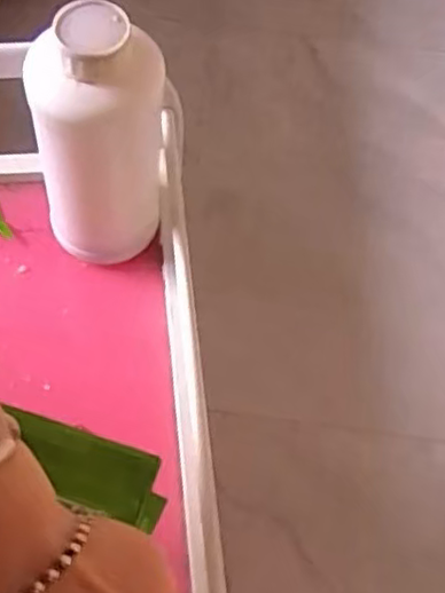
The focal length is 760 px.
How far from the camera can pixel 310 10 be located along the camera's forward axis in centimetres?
170.0

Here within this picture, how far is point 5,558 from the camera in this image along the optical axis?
33.3 cm

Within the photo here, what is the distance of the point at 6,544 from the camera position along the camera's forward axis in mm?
333

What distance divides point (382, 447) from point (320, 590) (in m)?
0.247

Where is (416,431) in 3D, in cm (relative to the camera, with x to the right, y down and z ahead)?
(32.2, 22.2, 132.7)

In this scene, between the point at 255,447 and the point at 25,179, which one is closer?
the point at 25,179

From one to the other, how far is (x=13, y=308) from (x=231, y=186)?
3.410 ft

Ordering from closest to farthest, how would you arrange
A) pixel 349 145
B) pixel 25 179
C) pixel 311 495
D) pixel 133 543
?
pixel 133 543
pixel 25 179
pixel 311 495
pixel 349 145

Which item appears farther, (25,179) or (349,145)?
(349,145)

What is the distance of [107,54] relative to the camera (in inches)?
17.14

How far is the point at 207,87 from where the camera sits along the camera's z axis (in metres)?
1.634

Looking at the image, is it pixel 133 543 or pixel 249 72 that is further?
pixel 249 72

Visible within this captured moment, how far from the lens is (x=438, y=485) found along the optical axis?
4.336ft

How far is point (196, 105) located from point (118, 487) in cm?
132.0

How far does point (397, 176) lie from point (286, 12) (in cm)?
45.7

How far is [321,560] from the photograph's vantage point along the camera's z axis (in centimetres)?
124.4

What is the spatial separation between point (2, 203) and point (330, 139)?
3.645ft

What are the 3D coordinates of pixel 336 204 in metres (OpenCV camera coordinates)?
(0.233, -0.193, 1.592)

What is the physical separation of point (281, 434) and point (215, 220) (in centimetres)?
47.3

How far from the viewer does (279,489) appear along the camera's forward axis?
4.200 ft

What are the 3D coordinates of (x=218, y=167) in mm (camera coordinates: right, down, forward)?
(-11, -274, 1604)

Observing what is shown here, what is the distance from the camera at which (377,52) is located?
1679mm

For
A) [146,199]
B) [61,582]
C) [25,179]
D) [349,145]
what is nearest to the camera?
[61,582]
